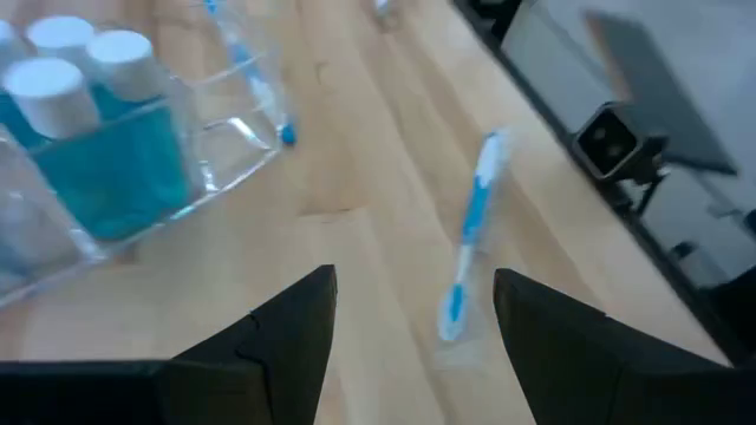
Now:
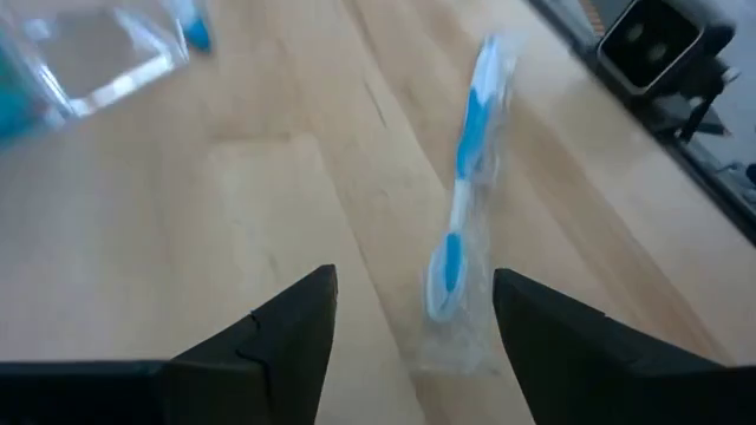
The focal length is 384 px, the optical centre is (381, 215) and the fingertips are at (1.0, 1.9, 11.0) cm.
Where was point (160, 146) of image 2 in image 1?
[266, 219]
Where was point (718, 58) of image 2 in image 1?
[654, 159]
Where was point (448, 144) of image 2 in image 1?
[457, 218]
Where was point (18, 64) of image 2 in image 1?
[190, 163]
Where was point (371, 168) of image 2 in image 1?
[404, 235]
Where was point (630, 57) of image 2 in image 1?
[596, 150]
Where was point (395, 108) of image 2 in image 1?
[421, 189]
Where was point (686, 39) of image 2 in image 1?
[632, 144]
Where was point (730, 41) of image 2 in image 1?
[665, 147]
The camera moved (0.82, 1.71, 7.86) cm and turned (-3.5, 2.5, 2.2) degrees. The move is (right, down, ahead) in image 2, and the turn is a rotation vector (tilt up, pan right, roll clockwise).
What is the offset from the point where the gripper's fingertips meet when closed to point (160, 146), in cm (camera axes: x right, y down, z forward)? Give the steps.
Same point in image 1: (266, 219)
Lens distortion: small
Corrected for the turn = (266, 219) rotated by (3.5, -2.5, -2.2) degrees = (247, 200)
Disparity in x = 247 − 160 = 87 px
Pixels from centre = 247 − 381 = -134 px
Depth = (focal length × move right − pixels from centre × move ahead) ÷ disparity = (384 × 0.82 − (-134) × 7.86) ÷ 87 = (314.88 − (-1053.24)) ÷ 87 = 1368.12 ÷ 87 = 15.7 cm
Right of the camera = (x − centre x) × depth ÷ focal length = (160 − 381) × 15.7 ÷ 384 = -9.0 cm
Down from the camera = (y − centre y) × depth ÷ focal length = (146 − 215) × 15.7 ÷ 384 = -2.8 cm
From the fingertips = (right, down, depth) − fingertips = (-9.0, -2.8, 15.7) − (1.0, 1.9, 11.0) = (-10.0, -4.7, 4.7) cm
Is that point where the fingertips would close? no
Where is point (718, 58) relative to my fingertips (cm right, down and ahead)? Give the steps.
Same point in image 1: (654, 159)
Lens distortion: small
Corrected for the turn = (654, 159) rotated by (3.5, -2.5, -2.2) degrees = (630, 127)
Disparity in x = 630 − 718 = -88 px
Pixels from centre = 630 − 381 = 249 px
Depth = (focal length × move right − pixels from centre × move ahead) ÷ disparity = (384 × 0.82 − 249 × 7.86) ÷ (-88) = (314.88 − 1957.14) ÷ (-88) = -1642.26 ÷ (-88) = 18.7 cm
Right of the camera ≈ 16.7 cm
Down from the camera ≈ -7.7 cm
From the fingertips = (right, down, depth) − fingertips = (16.7, -7.7, 18.7) − (1.0, 1.9, 11.0) = (15.7, -9.6, 7.7) cm
Is that point where the fingertips would close? no
